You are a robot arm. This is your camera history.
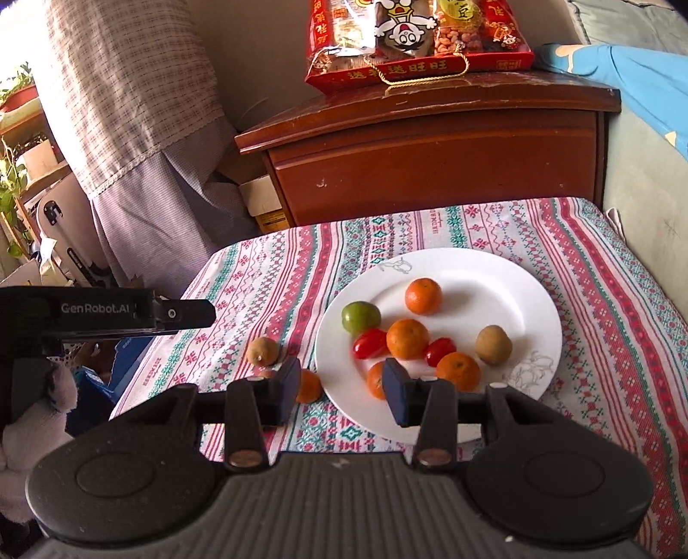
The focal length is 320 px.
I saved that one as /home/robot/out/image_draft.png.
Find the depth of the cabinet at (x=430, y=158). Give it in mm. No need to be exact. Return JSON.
{"estimate_mm": 354}
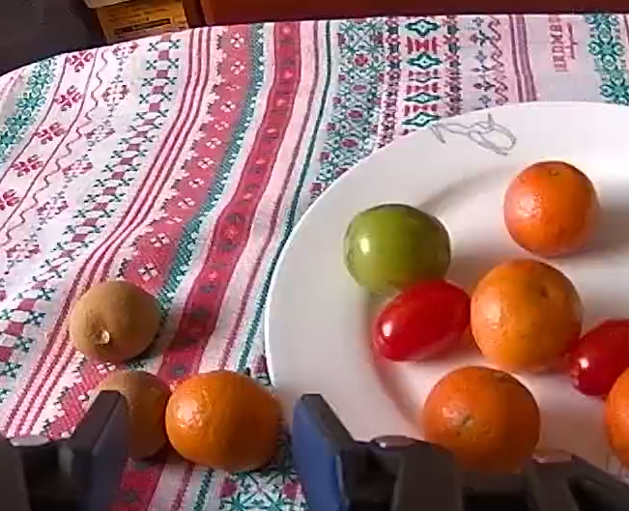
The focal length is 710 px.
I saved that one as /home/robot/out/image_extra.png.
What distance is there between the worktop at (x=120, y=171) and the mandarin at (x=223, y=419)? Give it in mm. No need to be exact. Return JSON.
{"estimate_mm": 180}
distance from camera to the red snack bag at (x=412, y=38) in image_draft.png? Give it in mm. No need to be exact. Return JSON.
{"estimate_mm": 396}
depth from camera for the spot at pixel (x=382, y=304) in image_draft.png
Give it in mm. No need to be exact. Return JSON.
{"estimate_mm": 300}
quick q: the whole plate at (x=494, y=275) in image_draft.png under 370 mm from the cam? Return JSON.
{"estimate": true}
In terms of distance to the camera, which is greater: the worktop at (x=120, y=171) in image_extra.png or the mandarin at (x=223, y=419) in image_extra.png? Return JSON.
{"estimate": "worktop"}
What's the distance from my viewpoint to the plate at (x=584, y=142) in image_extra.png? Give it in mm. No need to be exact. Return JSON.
{"estimate_mm": 273}
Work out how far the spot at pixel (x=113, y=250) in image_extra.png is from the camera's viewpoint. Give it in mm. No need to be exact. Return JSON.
{"estimate_mm": 275}
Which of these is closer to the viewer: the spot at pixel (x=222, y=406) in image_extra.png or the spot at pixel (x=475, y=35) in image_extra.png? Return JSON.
{"estimate": "spot at pixel (x=222, y=406) in image_extra.png"}
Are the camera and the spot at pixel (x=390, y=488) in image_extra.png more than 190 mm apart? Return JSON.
{"estimate": false}
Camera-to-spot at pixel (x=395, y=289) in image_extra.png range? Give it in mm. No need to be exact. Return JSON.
{"estimate_mm": 218}
